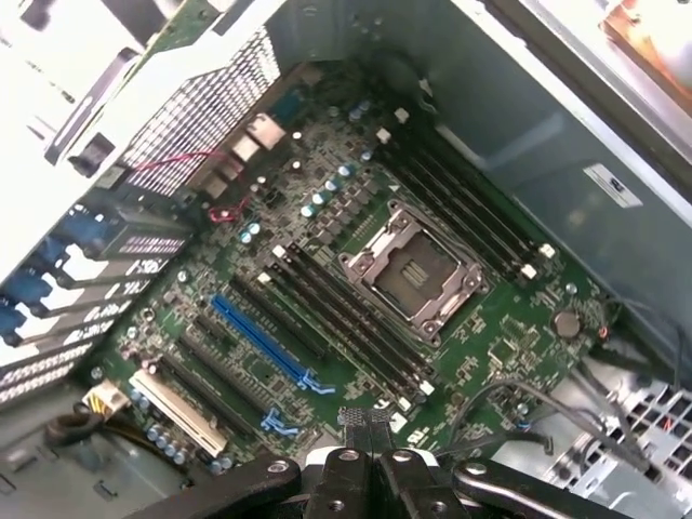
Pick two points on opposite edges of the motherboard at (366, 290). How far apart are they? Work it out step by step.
True span ≈ 30.9 cm
Endpoints: (215, 466), (474, 167)
Span in pixels = √((474 − 215)² + (466 − 167)²) = 396 px
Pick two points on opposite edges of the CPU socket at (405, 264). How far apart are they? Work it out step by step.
True span ≈ 8.5 cm
Endpoints: (373, 238), (458, 309)
Span in pixels = √((458 − 373)² + (309 − 238)²) = 111 px
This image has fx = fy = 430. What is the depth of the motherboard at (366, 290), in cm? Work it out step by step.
Depth = focal length × true span ÷ span in pixels = 430 × 30.9 ÷ 396 = 33.6 cm
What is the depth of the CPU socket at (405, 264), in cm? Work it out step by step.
Depth = focal length × true span ÷ span in pixels = 430 × 8.5 ÷ 111 = 32.9 cm
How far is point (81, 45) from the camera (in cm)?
32.7
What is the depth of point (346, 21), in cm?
24.0
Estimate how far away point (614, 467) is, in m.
0.255
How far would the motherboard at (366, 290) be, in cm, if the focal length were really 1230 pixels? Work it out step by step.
Depth = focal length × true span ÷ span in pixels = 1230 × 30.9 ÷ 396 = 96.0 cm
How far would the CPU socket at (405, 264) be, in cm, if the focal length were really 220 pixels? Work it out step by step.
Depth = focal length × true span ÷ span in pixels = 220 × 8.5 ÷ 111 = 16.8 cm
